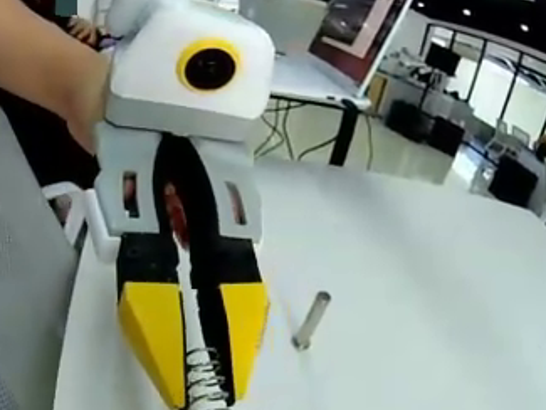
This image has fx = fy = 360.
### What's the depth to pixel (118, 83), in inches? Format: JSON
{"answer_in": 5.6}

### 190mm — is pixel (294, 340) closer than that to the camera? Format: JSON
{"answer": false}

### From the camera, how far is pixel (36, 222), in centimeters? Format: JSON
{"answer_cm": 24.9}

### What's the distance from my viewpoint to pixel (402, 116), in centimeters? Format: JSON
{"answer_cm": 473.0}

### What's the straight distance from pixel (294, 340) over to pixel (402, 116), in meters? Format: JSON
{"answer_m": 5.003}

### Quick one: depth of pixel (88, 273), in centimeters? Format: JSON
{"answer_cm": 28.9}

